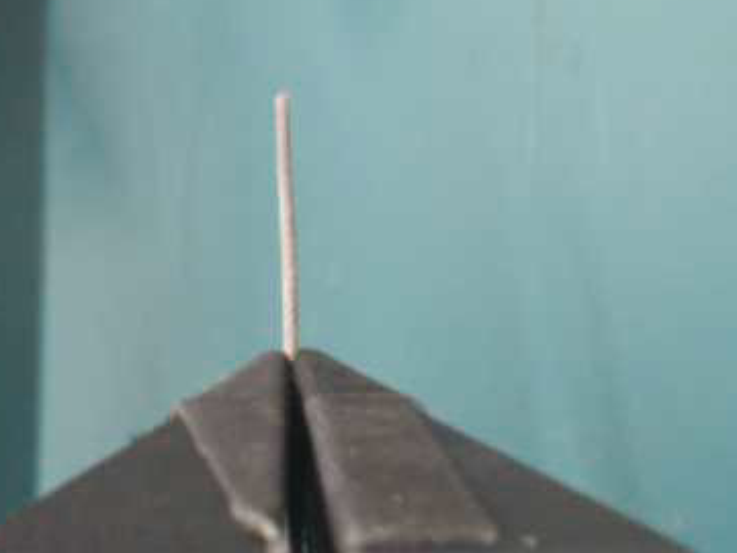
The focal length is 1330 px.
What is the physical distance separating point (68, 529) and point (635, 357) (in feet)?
0.555

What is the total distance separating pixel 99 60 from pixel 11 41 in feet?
0.064

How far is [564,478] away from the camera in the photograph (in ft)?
0.766

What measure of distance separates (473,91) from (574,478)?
7.9 centimetres

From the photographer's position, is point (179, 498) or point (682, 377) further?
point (682, 377)

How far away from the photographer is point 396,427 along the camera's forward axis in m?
0.113

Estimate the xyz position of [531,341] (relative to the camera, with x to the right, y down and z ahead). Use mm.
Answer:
(29, 12, 244)

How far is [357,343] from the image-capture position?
245 mm

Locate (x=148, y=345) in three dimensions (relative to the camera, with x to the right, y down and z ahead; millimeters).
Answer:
(-41, 13, 246)

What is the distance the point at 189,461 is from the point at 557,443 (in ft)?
0.467

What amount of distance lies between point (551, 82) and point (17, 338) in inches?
4.48

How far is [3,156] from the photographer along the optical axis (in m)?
0.262

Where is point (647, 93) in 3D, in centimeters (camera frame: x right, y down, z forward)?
(5.3, -3.5, 26.2)

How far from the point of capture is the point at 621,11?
0.883 feet

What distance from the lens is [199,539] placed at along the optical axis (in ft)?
0.279

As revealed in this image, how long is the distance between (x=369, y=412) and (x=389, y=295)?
5.19 inches

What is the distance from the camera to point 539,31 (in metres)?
0.268

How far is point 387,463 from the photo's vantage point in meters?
0.103

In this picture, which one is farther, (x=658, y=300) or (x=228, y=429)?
(x=658, y=300)

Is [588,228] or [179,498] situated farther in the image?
[588,228]

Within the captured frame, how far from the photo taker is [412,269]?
0.821ft
